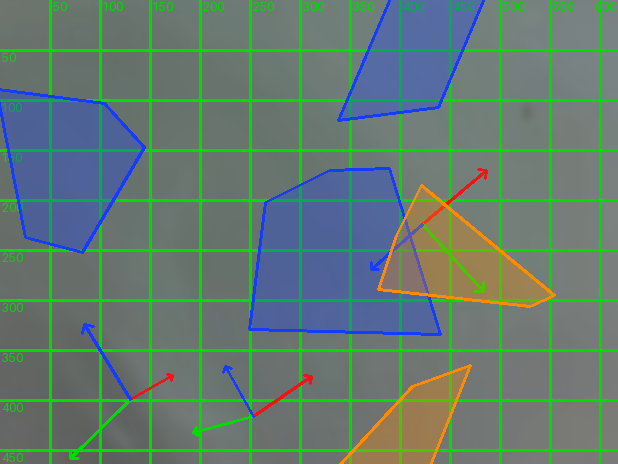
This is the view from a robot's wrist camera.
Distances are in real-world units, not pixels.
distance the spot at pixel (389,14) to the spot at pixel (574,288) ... 100 mm
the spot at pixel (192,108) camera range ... 448 mm
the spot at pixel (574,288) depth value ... 414 mm
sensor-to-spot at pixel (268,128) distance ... 438 mm
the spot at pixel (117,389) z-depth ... 520 mm
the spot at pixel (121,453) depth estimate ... 533 mm
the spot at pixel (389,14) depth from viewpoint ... 402 mm
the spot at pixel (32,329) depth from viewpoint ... 527 mm
